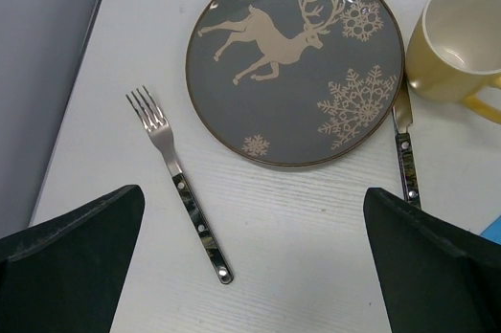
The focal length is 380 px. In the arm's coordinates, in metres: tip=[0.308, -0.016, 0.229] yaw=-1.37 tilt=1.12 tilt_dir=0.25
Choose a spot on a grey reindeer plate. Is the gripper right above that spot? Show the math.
Grey reindeer plate: pixel (295, 63)
Where the gripper would land: (284, 220)
Error right in the picture ≈ 0.013 m
Error up in the picture ≈ 0.155 m
Picture right, in the arm's axes = (cos(yaw), sin(yaw)) = (cos(-1.37), sin(-1.37)) = (0.199, -0.980)
Picture up, in the arm's axes = (-sin(yaw), cos(yaw)) = (0.980, 0.199)
Move = error right · picture right + error up · picture up = 0.013 · (0.199, -0.980) + 0.155 · (0.980, 0.199) = (0.154, 0.018) m
Goal = tip + move = (0.308, -0.016) + (0.154, 0.018) = (0.462, 0.002) m
Length of the move = √(0.154² + 0.018²) = 0.155 m
Lined up (within 0.02 m)? 0.155 ≥ 0.02, so no
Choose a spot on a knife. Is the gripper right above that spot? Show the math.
Knife: pixel (404, 155)
Where the gripper would land: (284, 220)
Error right in the picture ≈ 0.114 m
Error up in the picture ≈ 0.058 m
Picture right, in the arm's axes = (cos(yaw), sin(yaw)) = (cos(-1.37), sin(-1.37)) = (0.199, -0.980)
Picture up, in the arm's axes = (-sin(yaw), cos(yaw)) = (0.980, 0.199)
Move = error right · picture right + error up · picture up = 0.114 · (0.199, -0.980) + 0.058 · (0.980, 0.199) = (0.080, -0.100) m
Goal = tip + move = (0.308, -0.016) + (0.080, -0.100) = (0.388, -0.116) m
Length of the move = √(0.080² + (-0.100)²) = 0.128 m
Lined up (within 0.02 m)? 0.128 ≥ 0.02, so no
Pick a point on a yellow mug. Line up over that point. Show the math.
Yellow mug: pixel (471, 45)
Where the gripper would land: (284, 220)
Error right in the picture ≈ 0.171 m
Error up in the picture ≈ 0.150 m
Picture right, in the arm's axes = (cos(yaw), sin(yaw)) = (cos(-1.37), sin(-1.37)) = (0.199, -0.980)
Picture up, in the arm's axes = (-sin(yaw), cos(yaw)) = (0.980, 0.199)
Move = error right · picture right + error up · picture up = 0.171 · (0.199, -0.980) + 0.150 · (0.980, 0.199) = (0.181, -0.138) m
Goal = tip + move = (0.308, -0.016) + (0.181, -0.138) = (0.489, -0.154) m
Length of the move = √(0.181² + (-0.138)²) = 0.228 m
Already lined up (within 0.02 m)? 0.228 ≥ 0.02, so no
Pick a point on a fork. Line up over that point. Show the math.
Fork: pixel (181, 189)
Where the gripper would land: (284, 220)
Error right in the picture ≈ -0.099 m
Error up in the picture ≈ 0.029 m
Picture right, in the arm's axes = (cos(yaw), sin(yaw)) = (cos(-1.37), sin(-1.37)) = (0.199, -0.980)
Picture up, in the arm's axes = (-sin(yaw), cos(yaw)) = (0.980, 0.199)
Move = error right · picture right + error up · picture up = -0.099 · (0.199, -0.980) + 0.029 · (0.980, 0.199) = (0.009, 0.103) m
Goal = tip + move = (0.308, -0.016) + (0.009, 0.103) = (0.317, 0.087) m
Length of the move = √(0.009² + 0.103²) = 0.103 m
Already lined up (within 0.02 m)? 0.103 ≥ 0.02, so no
